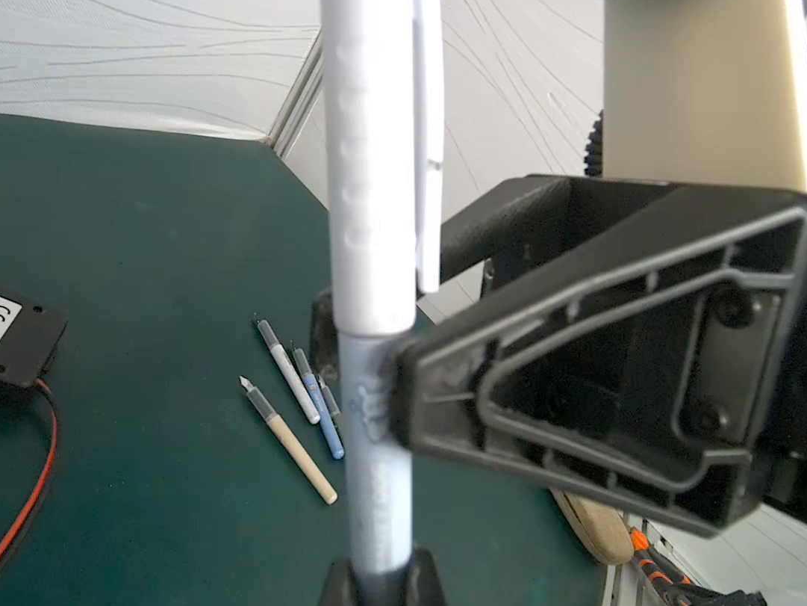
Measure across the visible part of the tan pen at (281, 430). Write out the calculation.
Actual size ≈ 12.4 cm
Opposite edges: (240, 376), (334, 501)
Apparent size = sqrt((334 - 240)^2 + (501 - 376)^2) = 156 px
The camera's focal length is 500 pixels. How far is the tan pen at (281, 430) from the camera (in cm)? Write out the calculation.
Distance from the camera = focal length * actual size / apparent size = 500 * 12.4 / 156 = 39.7 cm
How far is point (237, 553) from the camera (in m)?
0.333
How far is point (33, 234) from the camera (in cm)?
41.9
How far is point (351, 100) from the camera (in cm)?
6.7
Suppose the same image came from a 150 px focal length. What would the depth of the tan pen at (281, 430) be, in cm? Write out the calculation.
Distance from the camera = focal length * actual size / apparent size = 150 * 12.4 / 156 = 11.9 cm
